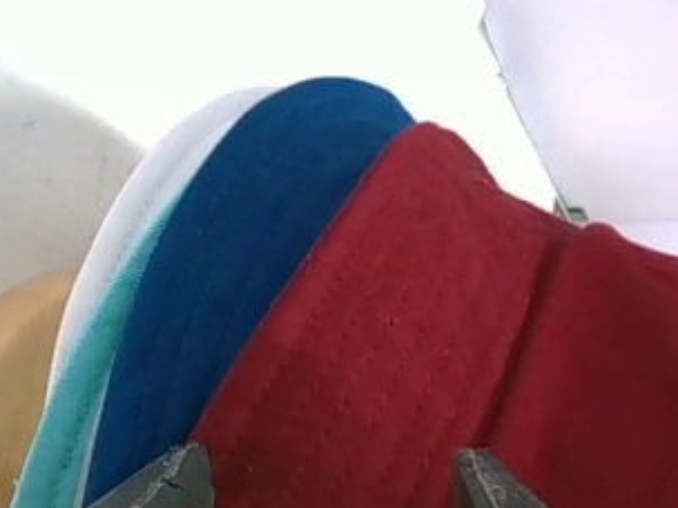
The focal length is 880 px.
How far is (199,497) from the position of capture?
0.458 ft

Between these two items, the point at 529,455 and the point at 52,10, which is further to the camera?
the point at 52,10

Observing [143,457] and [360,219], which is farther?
[360,219]

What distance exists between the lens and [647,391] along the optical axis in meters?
0.189

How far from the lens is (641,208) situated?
101.1cm

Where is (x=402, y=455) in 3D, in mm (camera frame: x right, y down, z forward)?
(13, 40, 172)

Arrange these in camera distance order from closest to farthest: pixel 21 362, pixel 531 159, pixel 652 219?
pixel 21 362 < pixel 531 159 < pixel 652 219

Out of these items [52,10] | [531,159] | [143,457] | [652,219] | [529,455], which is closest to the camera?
[143,457]

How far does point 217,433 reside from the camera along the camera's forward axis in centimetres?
16.0

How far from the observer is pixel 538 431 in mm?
186

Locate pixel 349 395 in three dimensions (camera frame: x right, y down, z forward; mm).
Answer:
(2, 28, 172)

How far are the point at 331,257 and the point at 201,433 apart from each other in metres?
0.045

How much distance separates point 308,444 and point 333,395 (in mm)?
11

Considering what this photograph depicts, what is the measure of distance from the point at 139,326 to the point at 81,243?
0.549ft

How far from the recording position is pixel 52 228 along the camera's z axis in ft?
1.012

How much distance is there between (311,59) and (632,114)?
478mm

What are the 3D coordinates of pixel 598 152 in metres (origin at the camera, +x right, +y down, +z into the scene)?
(0.270, -0.103, 0.923)

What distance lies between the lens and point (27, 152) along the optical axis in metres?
0.301

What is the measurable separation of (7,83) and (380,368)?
0.183 meters

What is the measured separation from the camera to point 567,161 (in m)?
0.950

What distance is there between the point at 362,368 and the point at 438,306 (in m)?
0.024

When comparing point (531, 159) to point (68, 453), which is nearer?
point (68, 453)

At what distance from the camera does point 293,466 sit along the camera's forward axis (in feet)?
0.541
